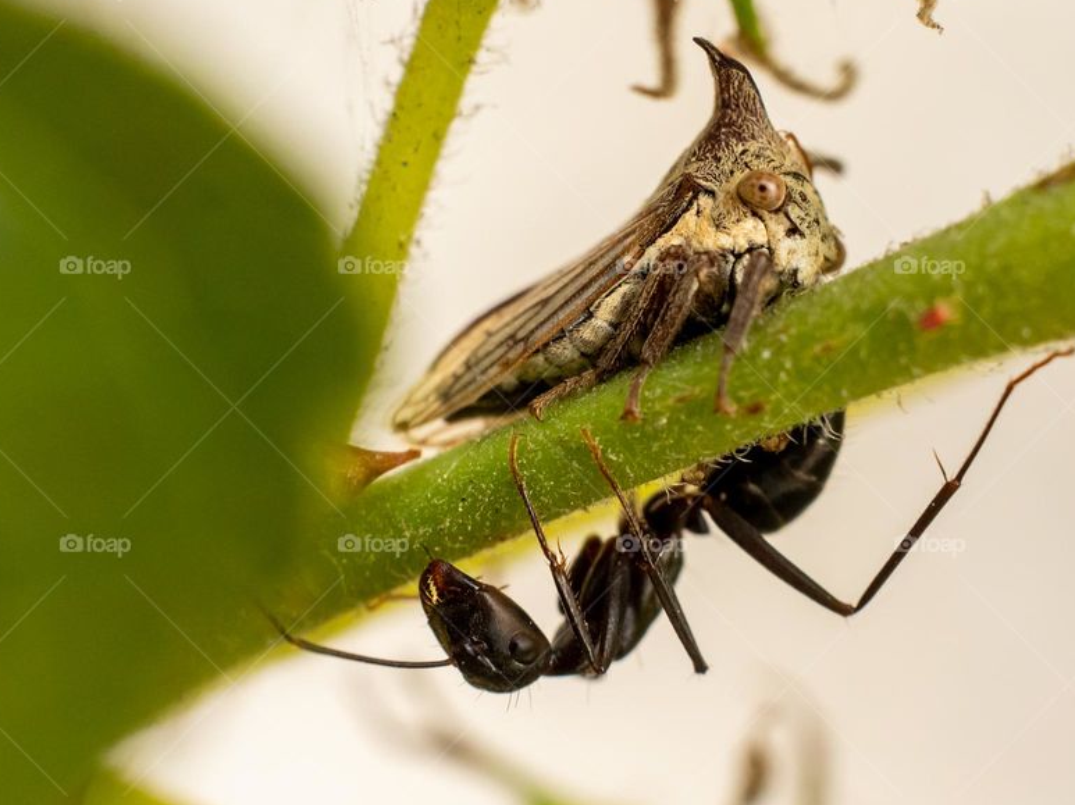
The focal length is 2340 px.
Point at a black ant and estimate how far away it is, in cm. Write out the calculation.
Pixel: (651, 559)
Endpoints: (289, 643), (1074, 348)
Span in the image = sqrt((1074 - 289)^2 + (643 - 348)^2) = 839 px
Physical span: about 1.3 cm
Distance from the camera = focal length * physical span / span in the image = 2340 * 1.3 / 839 = 3.6 cm
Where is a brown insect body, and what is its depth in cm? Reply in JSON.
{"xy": [654, 273], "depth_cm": 3.1}
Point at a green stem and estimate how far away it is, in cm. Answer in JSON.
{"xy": [426, 117], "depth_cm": 3.1}
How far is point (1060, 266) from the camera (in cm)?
2.5
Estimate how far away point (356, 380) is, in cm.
3.1
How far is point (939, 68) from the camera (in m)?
0.047
